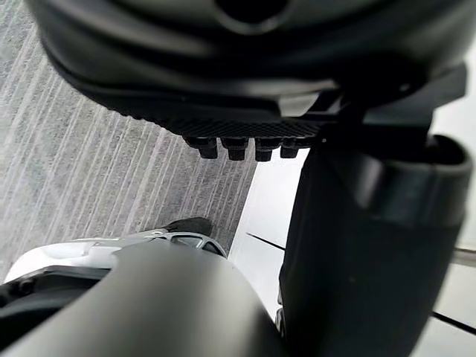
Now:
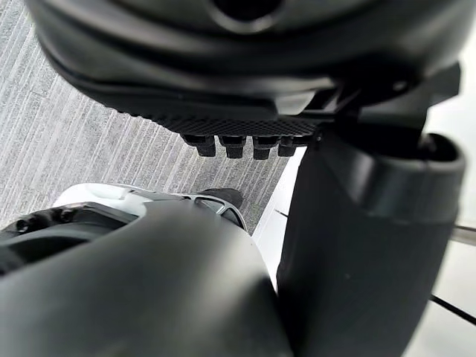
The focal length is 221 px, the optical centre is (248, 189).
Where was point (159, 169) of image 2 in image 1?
[118, 208]
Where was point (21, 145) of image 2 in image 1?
out of view
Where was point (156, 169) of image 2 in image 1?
[114, 208]
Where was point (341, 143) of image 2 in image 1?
on the gripper
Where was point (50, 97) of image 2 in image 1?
out of view
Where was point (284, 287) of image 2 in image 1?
on the gripper
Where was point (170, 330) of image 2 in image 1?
out of view
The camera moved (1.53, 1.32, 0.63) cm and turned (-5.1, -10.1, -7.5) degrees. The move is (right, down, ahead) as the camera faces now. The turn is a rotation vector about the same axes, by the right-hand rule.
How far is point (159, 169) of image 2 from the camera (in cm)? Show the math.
In image 1: (118, 208)
Lens distortion: small
With the camera's turn undone = (118, 208) rotated by (5.1, 10.1, 7.5) degrees = (166, 174)
Parallax in x = 166 - 159 = 7 px, too small to triangulate
Depth ~ 56.1 cm
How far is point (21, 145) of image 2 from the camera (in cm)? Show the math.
In image 1: out of view, so can't triangulate
Depth ~ 51.7 cm
